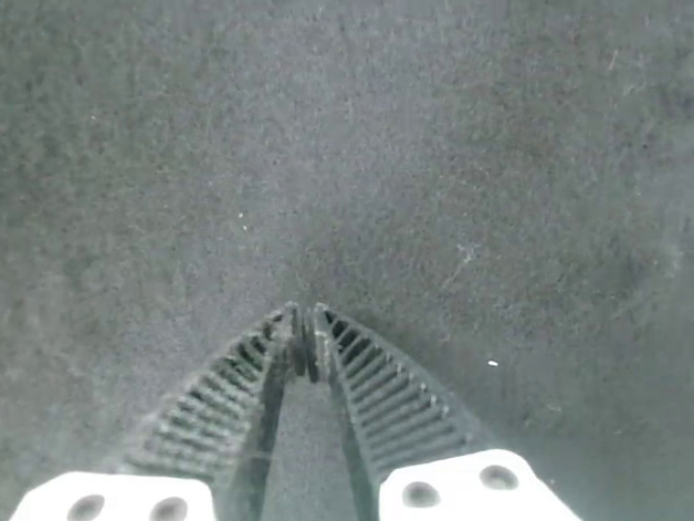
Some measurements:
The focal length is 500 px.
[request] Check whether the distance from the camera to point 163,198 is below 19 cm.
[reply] yes
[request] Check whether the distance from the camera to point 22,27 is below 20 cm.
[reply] yes
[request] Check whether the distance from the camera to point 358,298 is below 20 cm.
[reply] yes
